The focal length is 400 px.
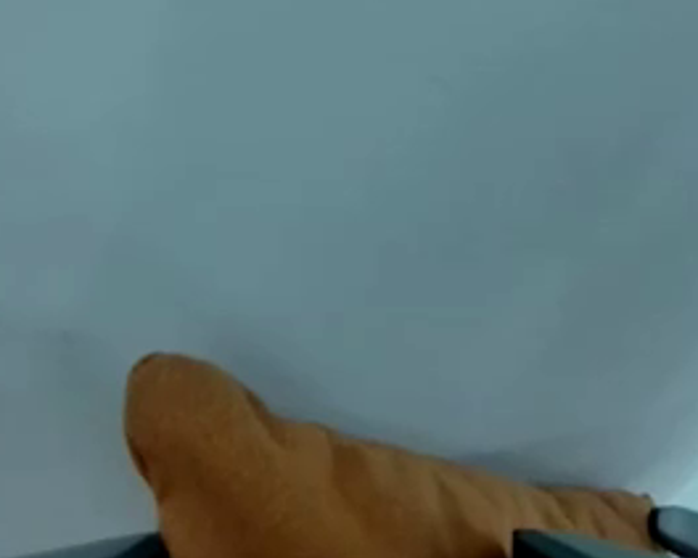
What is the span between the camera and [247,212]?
0.080 metres

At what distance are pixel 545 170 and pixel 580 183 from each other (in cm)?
1.4

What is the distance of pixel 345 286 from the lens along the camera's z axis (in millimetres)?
95

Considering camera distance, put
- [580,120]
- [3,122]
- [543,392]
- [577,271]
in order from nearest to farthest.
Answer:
1. [3,122]
2. [580,120]
3. [577,271]
4. [543,392]

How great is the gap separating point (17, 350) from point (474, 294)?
0.385ft

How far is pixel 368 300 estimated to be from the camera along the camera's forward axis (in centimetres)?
9.9

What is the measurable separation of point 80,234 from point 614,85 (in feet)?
0.428

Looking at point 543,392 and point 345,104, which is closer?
point 345,104

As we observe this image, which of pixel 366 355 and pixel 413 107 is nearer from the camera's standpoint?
pixel 413 107

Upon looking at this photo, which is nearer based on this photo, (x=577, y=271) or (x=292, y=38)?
(x=292, y=38)

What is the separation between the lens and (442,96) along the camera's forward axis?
0.081 meters

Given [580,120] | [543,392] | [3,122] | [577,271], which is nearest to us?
[3,122]

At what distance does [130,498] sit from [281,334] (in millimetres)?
78

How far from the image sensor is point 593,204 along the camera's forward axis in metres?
0.107

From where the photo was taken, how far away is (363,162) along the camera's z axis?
0.272ft

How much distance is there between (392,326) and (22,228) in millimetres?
88

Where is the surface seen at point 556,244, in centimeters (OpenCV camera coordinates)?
(6.0, -1.1, 11.0)

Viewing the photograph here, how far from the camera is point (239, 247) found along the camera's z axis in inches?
3.26

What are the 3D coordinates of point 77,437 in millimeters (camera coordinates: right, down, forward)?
(-76, 42, 92)

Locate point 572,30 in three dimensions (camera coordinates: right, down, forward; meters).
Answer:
(0.052, -0.060, 0.082)

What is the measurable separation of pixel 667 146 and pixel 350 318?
0.113 meters

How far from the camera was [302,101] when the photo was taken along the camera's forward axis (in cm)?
7.4

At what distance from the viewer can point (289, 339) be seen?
0.097 metres
